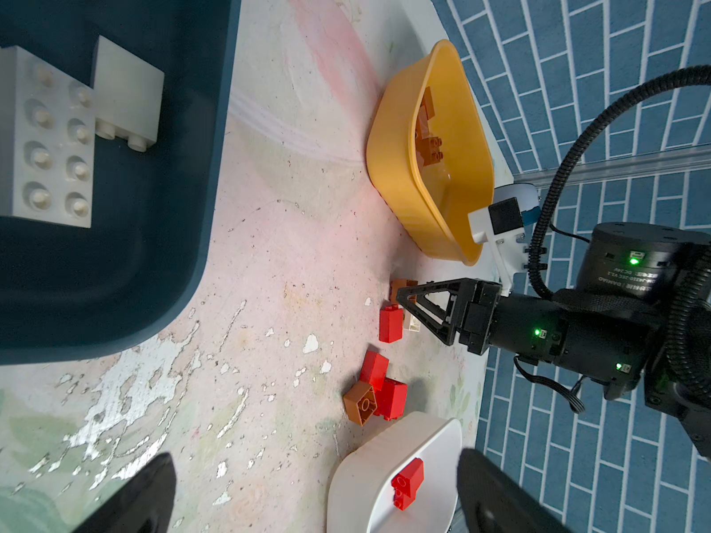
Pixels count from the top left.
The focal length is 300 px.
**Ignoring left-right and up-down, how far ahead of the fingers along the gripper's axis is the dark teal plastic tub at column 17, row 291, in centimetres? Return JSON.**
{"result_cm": 6.9}

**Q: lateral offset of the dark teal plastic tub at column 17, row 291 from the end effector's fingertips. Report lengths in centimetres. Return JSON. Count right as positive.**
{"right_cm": -14.9}

